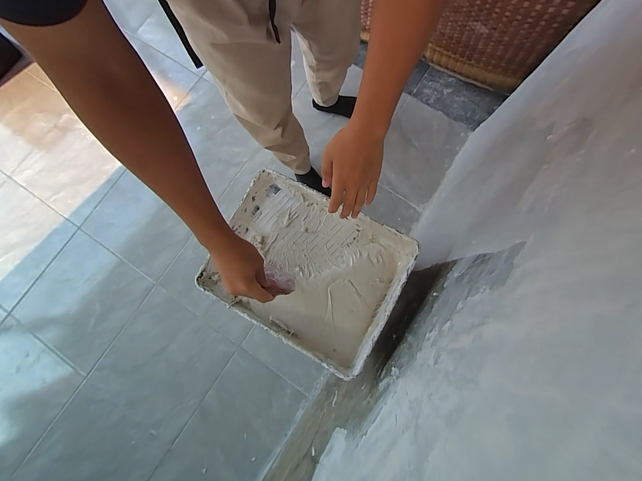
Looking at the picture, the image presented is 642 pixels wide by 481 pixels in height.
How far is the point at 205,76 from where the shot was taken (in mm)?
1133

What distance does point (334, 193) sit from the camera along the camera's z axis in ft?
1.406

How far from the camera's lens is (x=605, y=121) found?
312 millimetres

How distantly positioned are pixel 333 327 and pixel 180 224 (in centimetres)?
82.1

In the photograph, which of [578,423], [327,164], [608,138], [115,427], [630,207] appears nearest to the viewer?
[578,423]

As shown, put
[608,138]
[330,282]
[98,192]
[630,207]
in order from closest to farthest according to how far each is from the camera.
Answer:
[630,207], [608,138], [330,282], [98,192]

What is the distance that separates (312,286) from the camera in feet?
1.759

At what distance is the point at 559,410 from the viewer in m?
0.164

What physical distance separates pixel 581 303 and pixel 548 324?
0.027 meters

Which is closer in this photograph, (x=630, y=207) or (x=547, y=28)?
(x=630, y=207)

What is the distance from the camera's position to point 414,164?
42.26 inches

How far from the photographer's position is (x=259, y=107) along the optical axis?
1.907 ft

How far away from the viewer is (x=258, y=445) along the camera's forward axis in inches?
35.32

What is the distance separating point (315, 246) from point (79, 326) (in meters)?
0.996

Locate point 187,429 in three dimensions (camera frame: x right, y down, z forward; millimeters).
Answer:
(-452, 640, 917)

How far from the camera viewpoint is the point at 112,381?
37.09 inches

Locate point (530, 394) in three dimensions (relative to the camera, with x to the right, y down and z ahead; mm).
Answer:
(146, 107, 188)

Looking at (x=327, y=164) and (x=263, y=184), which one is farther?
(x=263, y=184)

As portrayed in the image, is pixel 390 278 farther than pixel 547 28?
No

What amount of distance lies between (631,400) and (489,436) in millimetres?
94

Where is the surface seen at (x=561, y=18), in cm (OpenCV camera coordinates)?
(67.4, -62.4, 75.6)

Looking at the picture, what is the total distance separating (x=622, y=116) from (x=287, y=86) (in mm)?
560

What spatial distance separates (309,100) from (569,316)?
1107 mm
